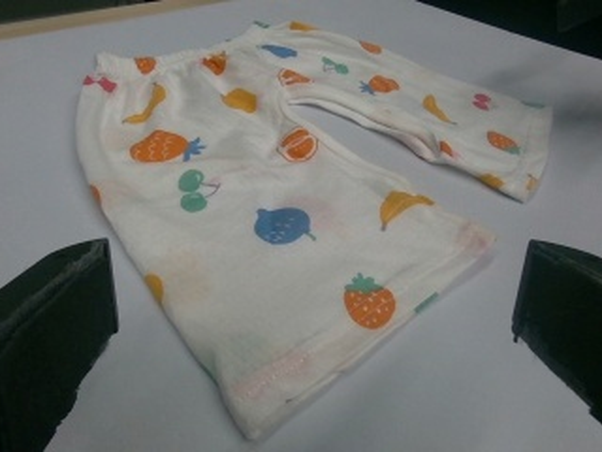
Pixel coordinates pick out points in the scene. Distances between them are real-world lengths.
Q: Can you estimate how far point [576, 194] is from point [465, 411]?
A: 19 cm
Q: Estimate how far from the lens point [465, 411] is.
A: 16 cm
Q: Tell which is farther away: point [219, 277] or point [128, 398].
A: point [219, 277]
